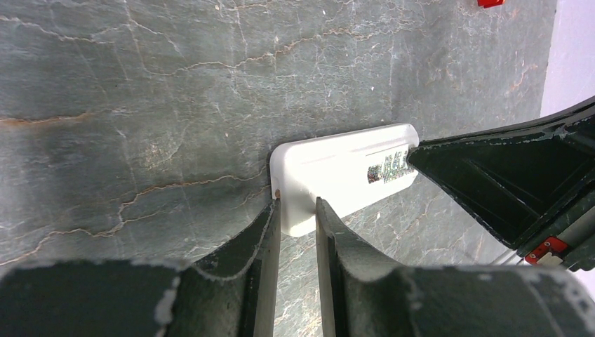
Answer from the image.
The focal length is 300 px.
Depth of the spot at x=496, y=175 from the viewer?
168 millimetres
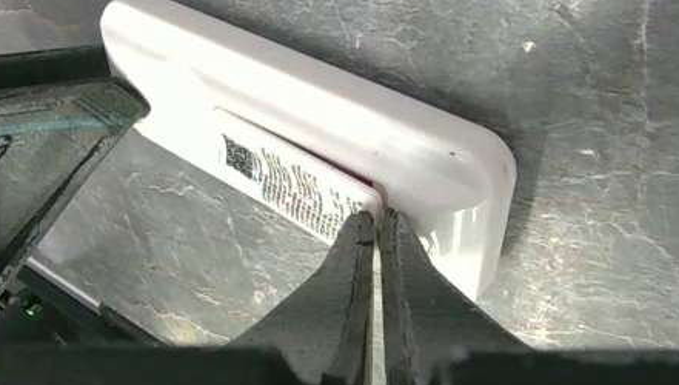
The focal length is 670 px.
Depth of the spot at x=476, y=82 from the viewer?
145 millimetres
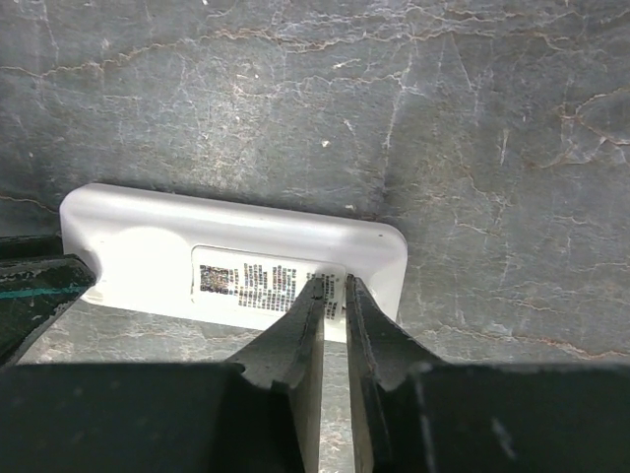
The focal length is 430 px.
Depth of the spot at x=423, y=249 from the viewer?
169 millimetres
